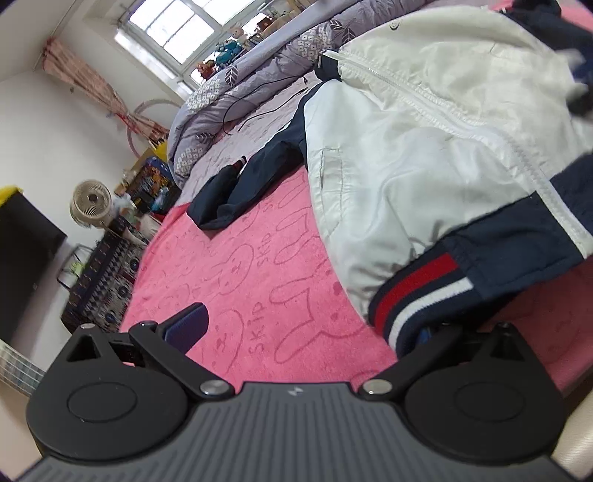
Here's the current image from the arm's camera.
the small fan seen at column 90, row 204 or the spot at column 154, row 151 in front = small fan seen at column 90, row 204
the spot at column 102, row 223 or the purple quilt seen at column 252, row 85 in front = purple quilt seen at column 252, row 85
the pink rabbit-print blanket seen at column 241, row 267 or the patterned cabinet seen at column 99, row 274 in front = pink rabbit-print blanket
